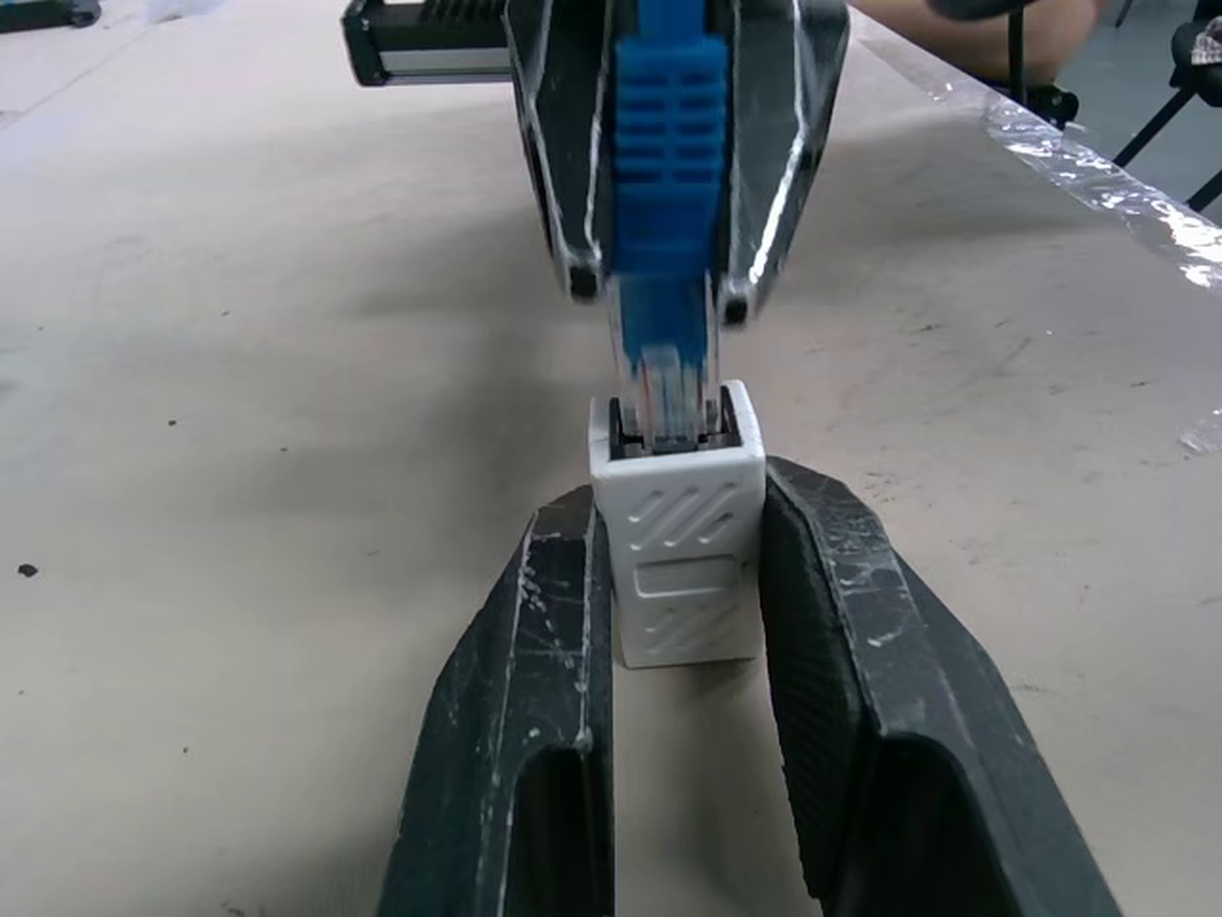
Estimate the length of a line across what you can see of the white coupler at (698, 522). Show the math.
True span ≈ 1.8 cm
Opposite edges: (608, 530), (761, 518)
Apparent span = sqrt((761 - 608)^2 + (530 - 518)^2) = 153 px
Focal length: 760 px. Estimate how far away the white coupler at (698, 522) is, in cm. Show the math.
Depth = focal length * true span / apparent span = 760 * 1.8 / 153 = 8.9 cm
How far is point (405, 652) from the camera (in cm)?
9.8
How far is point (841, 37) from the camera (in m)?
0.083
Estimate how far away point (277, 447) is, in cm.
13.1
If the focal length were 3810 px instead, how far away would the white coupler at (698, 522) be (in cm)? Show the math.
Depth = focal length * true span / apparent span = 3810 * 1.8 / 153 = 44.8 cm
